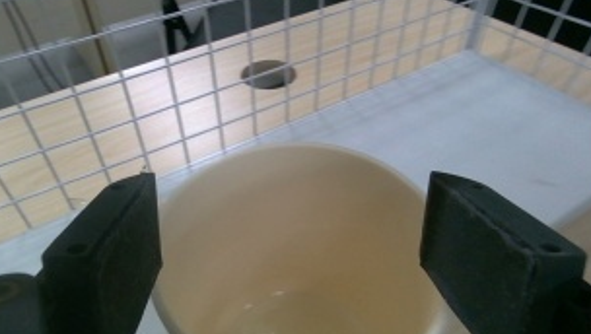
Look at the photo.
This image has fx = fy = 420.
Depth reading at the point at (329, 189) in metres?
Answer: 0.156 m
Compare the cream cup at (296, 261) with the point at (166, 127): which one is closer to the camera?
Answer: the cream cup at (296, 261)
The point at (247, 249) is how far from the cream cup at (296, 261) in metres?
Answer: 0.024 m
